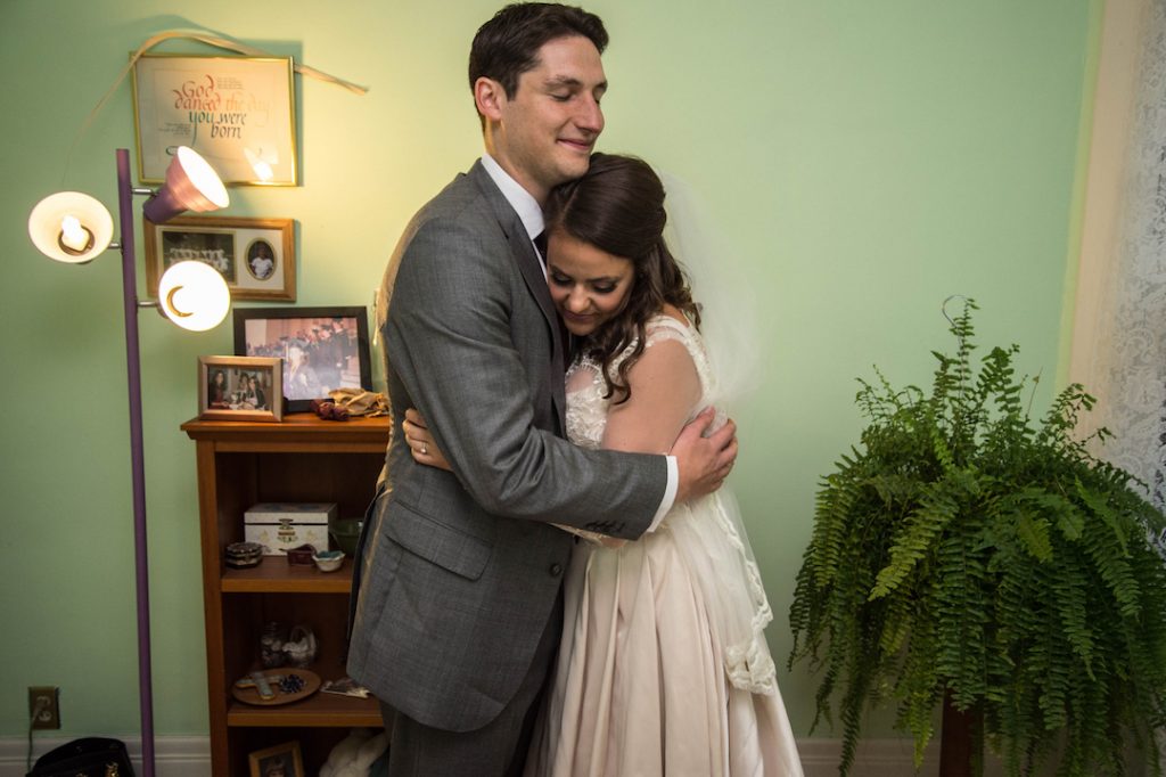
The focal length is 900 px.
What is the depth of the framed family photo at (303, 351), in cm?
241.6
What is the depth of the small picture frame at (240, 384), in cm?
224.4
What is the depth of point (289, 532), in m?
2.42
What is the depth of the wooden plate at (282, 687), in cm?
238.5
